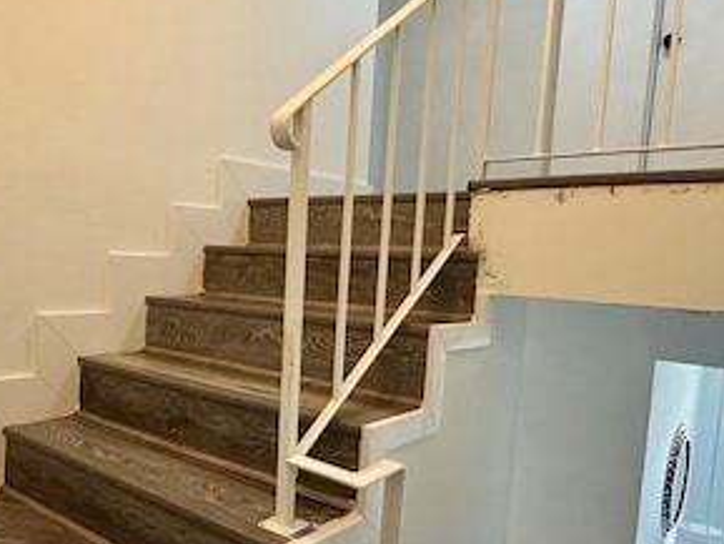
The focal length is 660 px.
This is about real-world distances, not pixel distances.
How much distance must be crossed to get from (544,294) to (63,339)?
1.36 metres

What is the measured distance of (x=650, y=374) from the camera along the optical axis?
124 inches

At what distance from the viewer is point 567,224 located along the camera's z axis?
1.63 m

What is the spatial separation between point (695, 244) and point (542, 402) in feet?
7.00

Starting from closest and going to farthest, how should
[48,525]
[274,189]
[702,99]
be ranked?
1. [48,525]
2. [274,189]
3. [702,99]

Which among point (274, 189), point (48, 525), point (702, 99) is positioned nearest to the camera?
point (48, 525)

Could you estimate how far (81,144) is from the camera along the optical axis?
1955 millimetres

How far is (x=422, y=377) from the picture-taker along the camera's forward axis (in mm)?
1576

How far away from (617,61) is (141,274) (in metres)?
2.58

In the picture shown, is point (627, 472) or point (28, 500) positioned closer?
point (28, 500)

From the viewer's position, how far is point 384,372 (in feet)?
5.35

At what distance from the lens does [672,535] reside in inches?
165

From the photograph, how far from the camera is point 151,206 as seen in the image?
2194 mm

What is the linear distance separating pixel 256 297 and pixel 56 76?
0.92 m

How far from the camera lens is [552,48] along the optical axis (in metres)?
1.77

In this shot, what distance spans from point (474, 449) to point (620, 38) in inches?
98.2

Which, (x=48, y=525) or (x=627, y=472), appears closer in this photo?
(x=48, y=525)

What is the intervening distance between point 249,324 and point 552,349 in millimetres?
2016

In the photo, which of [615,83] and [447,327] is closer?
[447,327]

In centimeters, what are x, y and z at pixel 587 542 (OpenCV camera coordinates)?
(104, 132, 331)

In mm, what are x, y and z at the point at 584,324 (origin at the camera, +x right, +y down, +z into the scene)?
(1020, 275, 3393)

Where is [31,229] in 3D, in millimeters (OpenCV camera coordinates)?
(-979, -124, 1808)

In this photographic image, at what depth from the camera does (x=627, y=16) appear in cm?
356
